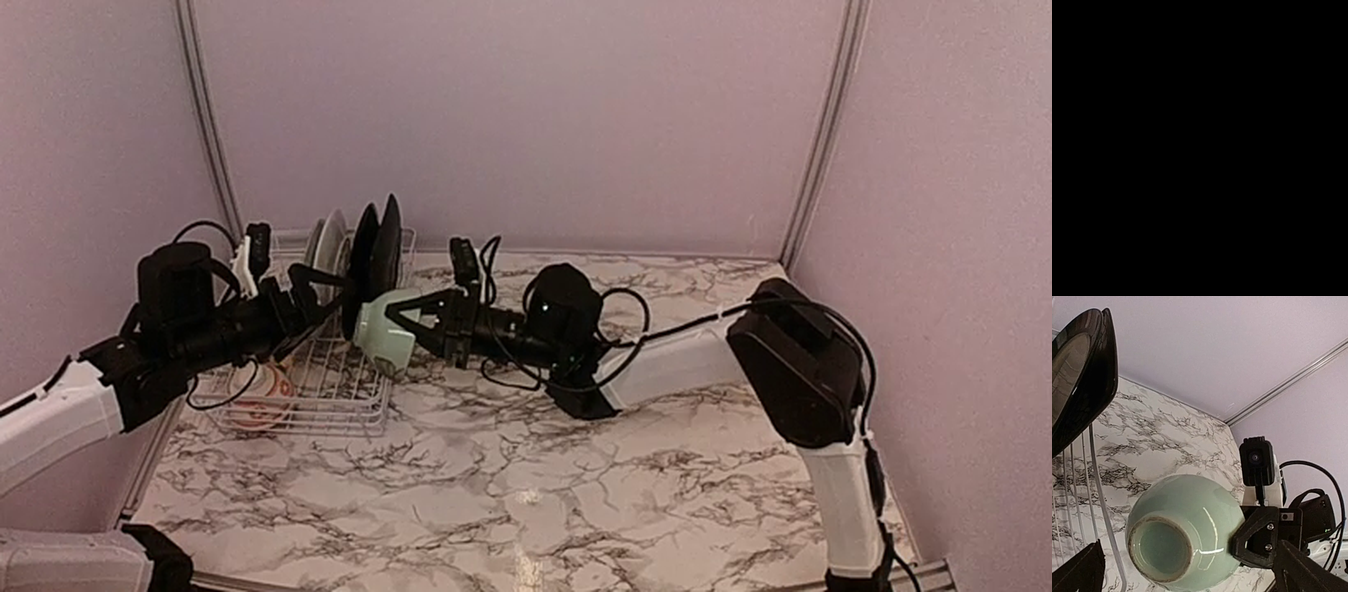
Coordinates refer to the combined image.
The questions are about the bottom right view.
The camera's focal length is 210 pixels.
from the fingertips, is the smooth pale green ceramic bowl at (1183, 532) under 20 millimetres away no
